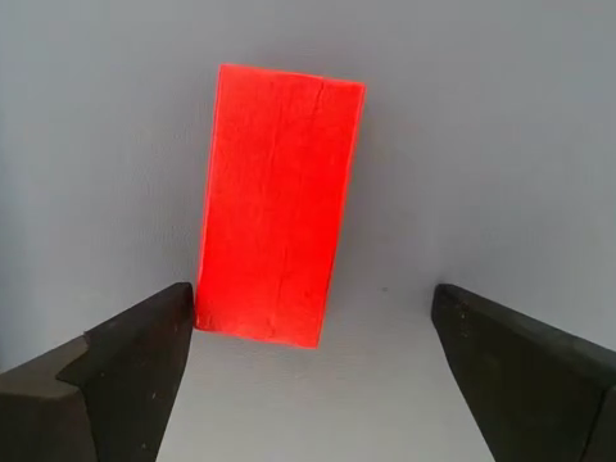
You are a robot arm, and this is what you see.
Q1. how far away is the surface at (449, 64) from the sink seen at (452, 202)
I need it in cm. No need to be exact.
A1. not visible

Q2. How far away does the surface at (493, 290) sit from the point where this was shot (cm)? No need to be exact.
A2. roughly 11 centimetres

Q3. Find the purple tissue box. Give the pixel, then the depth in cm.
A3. purple tissue box not visible

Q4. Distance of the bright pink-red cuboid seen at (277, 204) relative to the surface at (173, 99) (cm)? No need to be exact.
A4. roughly 4 centimetres

